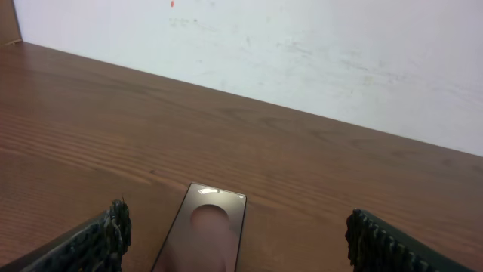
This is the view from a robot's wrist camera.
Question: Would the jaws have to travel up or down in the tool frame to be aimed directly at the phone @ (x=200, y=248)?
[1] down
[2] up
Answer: [1]

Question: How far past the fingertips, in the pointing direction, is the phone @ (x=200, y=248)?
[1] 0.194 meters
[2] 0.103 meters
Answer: [2]

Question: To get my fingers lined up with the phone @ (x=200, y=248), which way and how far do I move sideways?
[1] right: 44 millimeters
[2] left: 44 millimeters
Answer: [2]

